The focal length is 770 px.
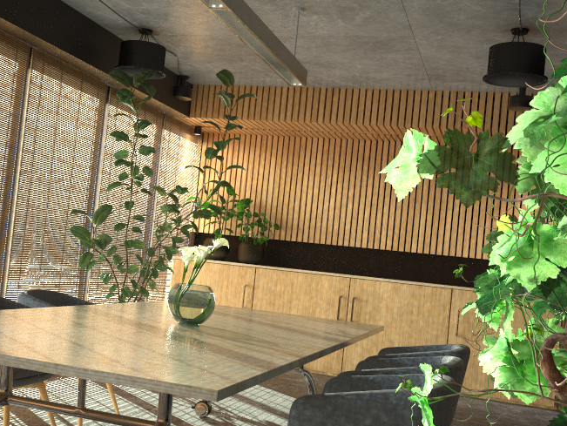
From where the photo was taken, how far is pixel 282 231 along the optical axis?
10.6 meters

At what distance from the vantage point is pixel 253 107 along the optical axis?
963cm

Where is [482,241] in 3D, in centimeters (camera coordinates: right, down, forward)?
(248, 36, 989)

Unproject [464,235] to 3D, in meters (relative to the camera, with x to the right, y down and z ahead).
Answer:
(2.28, 0.29, 9.95)

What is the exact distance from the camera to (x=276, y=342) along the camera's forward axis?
4.17 m

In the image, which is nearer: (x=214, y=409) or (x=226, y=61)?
(x=214, y=409)

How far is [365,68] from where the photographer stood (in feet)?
27.4

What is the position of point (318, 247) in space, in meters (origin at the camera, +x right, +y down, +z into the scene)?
(0.47, 0.48, 10.63)

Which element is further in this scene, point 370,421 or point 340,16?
point 340,16

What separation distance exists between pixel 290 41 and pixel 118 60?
1.69 meters

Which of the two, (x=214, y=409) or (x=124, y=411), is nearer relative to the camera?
(x=124, y=411)

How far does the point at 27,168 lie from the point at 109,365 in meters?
4.61

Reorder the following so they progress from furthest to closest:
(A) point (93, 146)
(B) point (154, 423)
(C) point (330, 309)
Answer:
(C) point (330, 309), (A) point (93, 146), (B) point (154, 423)

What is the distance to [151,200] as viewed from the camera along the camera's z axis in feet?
31.6

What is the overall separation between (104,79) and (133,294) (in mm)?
2430

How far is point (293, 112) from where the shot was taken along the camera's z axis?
31.1 ft

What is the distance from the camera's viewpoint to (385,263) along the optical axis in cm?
1038

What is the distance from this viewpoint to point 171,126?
32.6ft

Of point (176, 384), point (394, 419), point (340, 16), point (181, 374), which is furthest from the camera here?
point (340, 16)

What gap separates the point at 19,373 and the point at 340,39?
430 cm

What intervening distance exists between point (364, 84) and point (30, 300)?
4923 mm

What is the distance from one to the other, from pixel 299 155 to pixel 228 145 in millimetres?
1042

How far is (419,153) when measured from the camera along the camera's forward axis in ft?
2.92
